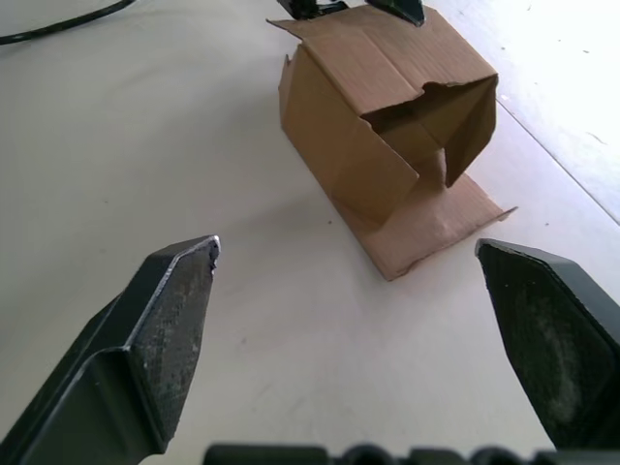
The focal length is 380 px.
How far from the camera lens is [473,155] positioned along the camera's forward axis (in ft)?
0.77

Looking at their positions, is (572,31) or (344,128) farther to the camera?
(572,31)

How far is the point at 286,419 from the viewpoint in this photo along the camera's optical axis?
0.17 m

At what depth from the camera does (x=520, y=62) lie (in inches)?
13.97

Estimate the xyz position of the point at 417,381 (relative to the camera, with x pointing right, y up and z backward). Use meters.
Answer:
(0.055, -0.076, -0.191)

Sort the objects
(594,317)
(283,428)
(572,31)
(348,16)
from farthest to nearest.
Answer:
1. (572,31)
2. (348,16)
3. (283,428)
4. (594,317)

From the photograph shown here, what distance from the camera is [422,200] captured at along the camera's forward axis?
249 millimetres

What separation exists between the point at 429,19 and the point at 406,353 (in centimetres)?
19.9

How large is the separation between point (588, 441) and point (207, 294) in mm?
79

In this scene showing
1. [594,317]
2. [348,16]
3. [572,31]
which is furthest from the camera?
[572,31]

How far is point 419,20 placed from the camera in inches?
8.94

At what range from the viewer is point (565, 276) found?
7.1 cm

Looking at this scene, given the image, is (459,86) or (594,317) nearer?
(594,317)

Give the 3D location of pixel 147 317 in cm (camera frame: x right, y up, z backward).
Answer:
(-2.7, -1.5, -6.3)

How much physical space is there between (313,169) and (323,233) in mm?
46

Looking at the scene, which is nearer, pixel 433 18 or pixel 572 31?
pixel 433 18

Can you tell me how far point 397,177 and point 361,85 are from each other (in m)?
0.05

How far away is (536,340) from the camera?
0.08 metres

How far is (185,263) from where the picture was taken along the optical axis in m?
0.08

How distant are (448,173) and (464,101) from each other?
0.05 meters

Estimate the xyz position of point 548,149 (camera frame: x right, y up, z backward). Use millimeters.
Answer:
(191, 63, -301)

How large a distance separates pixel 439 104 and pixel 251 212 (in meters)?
0.13

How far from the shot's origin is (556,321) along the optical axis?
2.75 inches
